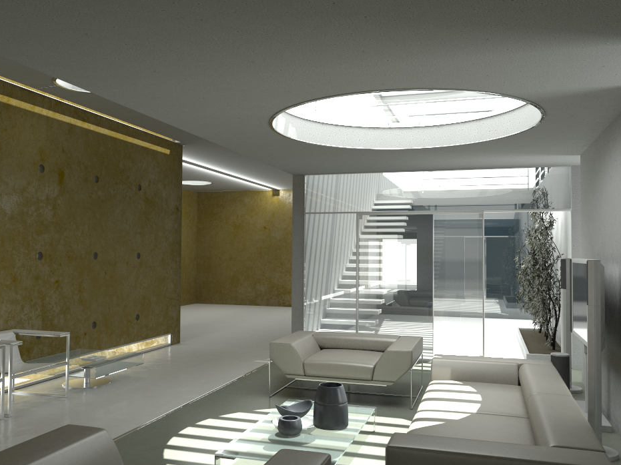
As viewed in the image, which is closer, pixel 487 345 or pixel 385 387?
pixel 385 387

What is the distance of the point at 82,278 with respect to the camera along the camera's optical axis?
7.39m

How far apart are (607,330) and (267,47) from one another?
4.18 meters

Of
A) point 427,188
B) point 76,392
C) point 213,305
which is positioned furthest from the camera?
point 213,305

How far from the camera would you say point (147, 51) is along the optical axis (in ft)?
11.5

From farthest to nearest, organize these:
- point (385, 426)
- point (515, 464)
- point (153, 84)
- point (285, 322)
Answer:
point (285, 322) → point (385, 426) → point (153, 84) → point (515, 464)

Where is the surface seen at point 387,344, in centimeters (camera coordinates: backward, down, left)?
(-652, 123, -85)

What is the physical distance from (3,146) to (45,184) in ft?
2.30

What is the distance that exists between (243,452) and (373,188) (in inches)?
214

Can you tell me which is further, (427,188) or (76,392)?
(427,188)

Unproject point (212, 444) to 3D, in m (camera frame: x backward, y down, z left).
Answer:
(-4.62, 1.66, 0.77)

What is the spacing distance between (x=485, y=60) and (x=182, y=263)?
13.8 meters

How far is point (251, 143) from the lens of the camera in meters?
6.47

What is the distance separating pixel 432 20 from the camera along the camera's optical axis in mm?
3043

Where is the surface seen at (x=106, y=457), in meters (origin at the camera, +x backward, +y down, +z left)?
(-2.97, 1.14, 1.03)

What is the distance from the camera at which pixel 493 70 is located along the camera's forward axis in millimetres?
3867

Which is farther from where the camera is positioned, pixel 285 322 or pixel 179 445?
pixel 285 322

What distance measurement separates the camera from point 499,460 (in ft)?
8.92

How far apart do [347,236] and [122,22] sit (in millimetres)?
6006

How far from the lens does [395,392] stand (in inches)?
252

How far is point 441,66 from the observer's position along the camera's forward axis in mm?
3787

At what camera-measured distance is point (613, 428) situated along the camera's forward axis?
5187mm

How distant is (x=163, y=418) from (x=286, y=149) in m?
3.23
